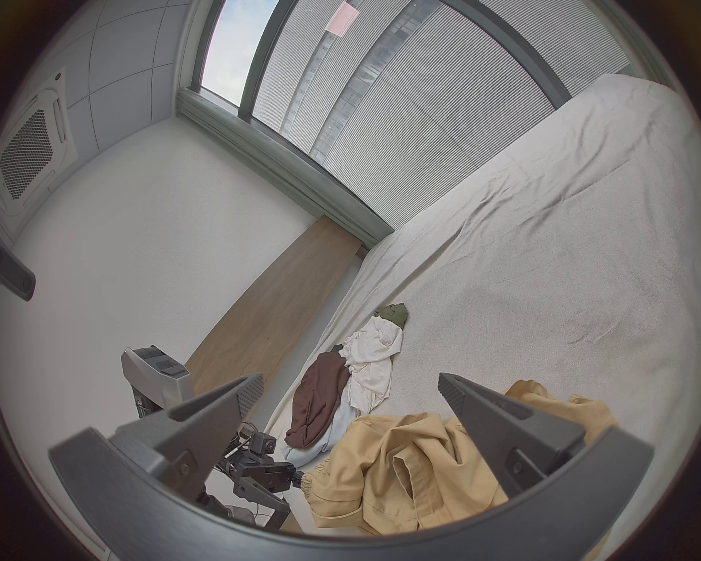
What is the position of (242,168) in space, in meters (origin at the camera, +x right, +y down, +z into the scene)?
(-0.891, -0.939, 1.314)

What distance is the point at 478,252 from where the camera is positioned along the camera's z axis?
42.7 cm

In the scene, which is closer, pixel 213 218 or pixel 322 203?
pixel 213 218

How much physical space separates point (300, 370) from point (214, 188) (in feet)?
4.522

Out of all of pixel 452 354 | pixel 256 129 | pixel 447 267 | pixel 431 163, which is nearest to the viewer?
pixel 452 354

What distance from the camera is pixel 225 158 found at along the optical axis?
126.1 centimetres

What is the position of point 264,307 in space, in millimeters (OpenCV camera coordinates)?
(-462, 144, 974)

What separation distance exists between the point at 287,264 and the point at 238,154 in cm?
112.9

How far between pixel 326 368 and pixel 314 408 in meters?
0.136

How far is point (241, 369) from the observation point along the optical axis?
2.608 ft

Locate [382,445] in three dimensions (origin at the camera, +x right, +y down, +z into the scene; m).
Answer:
(0.040, 0.198, 0.183)

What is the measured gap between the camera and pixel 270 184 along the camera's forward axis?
4.606 feet

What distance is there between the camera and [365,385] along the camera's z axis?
1.353 ft

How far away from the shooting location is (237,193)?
121.1cm

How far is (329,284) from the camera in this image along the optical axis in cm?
122.0

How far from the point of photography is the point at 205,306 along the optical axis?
848 millimetres

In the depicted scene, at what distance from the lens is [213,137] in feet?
3.976

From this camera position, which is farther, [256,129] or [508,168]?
[256,129]

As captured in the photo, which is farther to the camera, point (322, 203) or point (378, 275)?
point (322, 203)

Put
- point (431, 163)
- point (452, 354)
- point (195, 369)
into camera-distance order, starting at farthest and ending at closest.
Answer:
point (431, 163), point (195, 369), point (452, 354)

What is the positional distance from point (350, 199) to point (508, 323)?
48.48 inches

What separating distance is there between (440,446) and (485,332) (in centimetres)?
21.1

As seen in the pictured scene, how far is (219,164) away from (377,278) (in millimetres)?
1549
